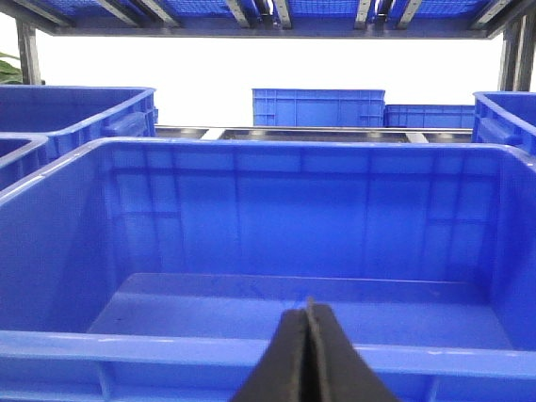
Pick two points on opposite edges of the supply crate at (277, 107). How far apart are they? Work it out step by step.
True size ≈ 42.0 cm
Opposite edges: (253, 107), (383, 108)
Apparent size = √((383 − 253)² + (108 − 107)²) = 130 px
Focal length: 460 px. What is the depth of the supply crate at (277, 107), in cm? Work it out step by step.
Distance from the camera = focal length × true size / apparent size = 460 × 42.0 / 130 = 148.6 cm
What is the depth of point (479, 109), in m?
0.73
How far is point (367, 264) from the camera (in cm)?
51.9
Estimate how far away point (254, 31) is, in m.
2.03
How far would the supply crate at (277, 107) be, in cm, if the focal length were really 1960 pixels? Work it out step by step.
Distance from the camera = focal length × true size / apparent size = 1960 × 42.0 / 130 = 633.2 cm
